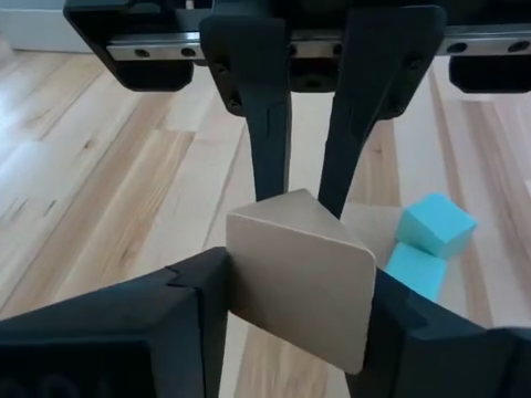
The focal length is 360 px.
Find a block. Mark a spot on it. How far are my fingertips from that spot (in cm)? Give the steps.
Where the fingertips would meet: at (275, 265), depth ≈ 11.0 cm
Block: at (303, 270), depth ≈ 8.1 cm
Forward = object depth − fingertip depth = 8.1 − 11.0 = -2.9 cm
Right of the fingertips ≈ 0.4 cm
Down from the fingertips ≈ -0.4 cm
Distance = √(forward² + right² + down²) = √((-2.9)² + 0.4² + (-0.4)²) = 3.0 cm
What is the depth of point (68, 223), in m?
0.275
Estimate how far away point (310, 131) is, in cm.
32.1
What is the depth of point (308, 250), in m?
0.080
